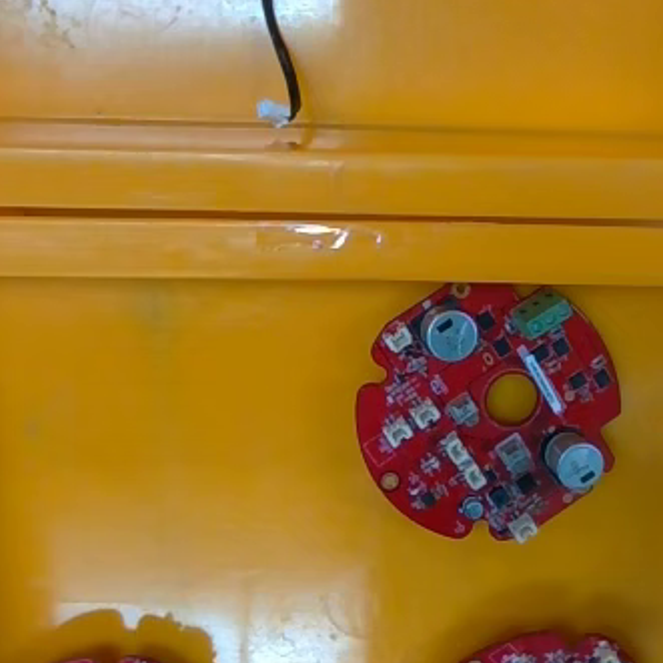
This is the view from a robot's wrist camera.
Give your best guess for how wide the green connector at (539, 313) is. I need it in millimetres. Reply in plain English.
The true width of the green connector at (539, 313) is 17 millimetres.
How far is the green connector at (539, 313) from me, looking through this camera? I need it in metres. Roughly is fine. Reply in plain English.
From where the picture was taken, the green connector at (539, 313) is about 0.25 metres away.
